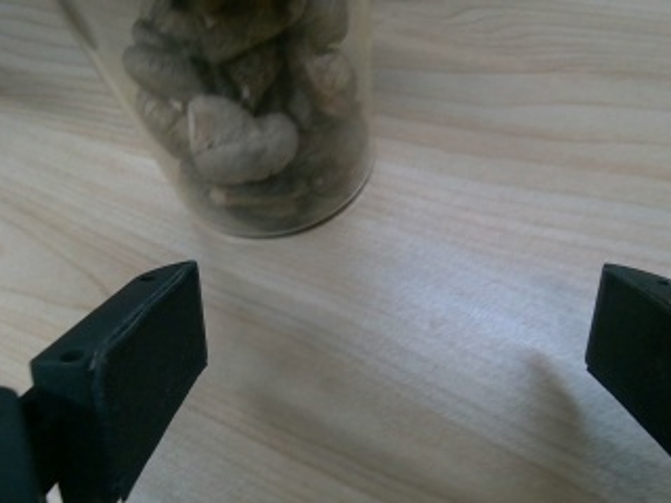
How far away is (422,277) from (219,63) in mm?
72

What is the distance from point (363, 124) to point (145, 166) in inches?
2.96

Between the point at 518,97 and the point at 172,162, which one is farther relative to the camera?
the point at 518,97

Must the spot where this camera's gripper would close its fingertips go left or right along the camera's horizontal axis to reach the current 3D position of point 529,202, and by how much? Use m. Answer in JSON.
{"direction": "right", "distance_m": 0.043}

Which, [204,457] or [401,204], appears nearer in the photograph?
[204,457]

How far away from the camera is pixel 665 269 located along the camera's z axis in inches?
4.58

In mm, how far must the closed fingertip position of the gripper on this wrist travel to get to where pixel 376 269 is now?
14

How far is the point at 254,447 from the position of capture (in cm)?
10.6

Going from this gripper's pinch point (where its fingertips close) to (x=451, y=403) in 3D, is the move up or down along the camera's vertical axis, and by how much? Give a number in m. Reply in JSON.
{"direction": "down", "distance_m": 0.029}

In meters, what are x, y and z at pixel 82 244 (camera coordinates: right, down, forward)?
(-0.076, -0.002, 0.140)

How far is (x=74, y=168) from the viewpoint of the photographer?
0.16m

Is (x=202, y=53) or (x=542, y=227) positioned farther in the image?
(x=542, y=227)

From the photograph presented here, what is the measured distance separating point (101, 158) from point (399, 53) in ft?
0.37

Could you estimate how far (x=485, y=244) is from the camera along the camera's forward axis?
0.413 ft

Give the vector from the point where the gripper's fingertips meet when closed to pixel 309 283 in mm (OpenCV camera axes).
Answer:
(-21, 2, 14)

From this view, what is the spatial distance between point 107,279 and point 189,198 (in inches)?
1.30

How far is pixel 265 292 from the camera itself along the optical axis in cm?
12.6

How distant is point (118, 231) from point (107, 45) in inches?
2.26

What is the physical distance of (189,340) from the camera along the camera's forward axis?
0.268 ft

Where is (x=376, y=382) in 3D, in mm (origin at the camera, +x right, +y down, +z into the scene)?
(10, 32, 110)

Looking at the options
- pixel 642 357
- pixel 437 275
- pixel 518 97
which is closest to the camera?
pixel 642 357

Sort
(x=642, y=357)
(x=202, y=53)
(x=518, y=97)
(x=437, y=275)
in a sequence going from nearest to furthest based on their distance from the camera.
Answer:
(x=642, y=357) < (x=202, y=53) < (x=437, y=275) < (x=518, y=97)

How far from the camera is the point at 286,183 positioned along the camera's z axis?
0.12 m

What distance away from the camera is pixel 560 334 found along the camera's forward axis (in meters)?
0.11

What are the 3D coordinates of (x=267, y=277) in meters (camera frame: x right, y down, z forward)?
(-0.019, 0.007, 0.128)

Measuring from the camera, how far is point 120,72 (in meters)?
0.11

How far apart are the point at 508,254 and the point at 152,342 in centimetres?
9.3
